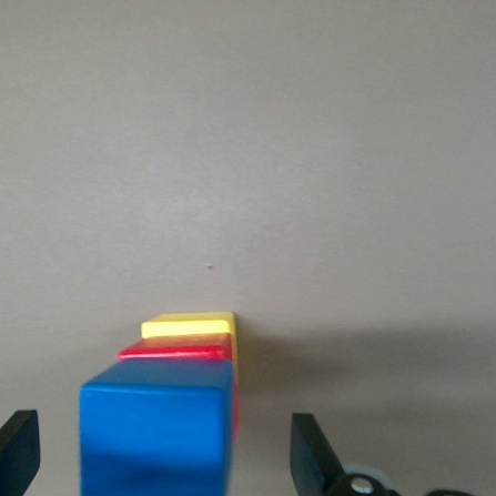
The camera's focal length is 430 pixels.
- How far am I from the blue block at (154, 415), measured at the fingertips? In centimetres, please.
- Roughly 2.7 cm.
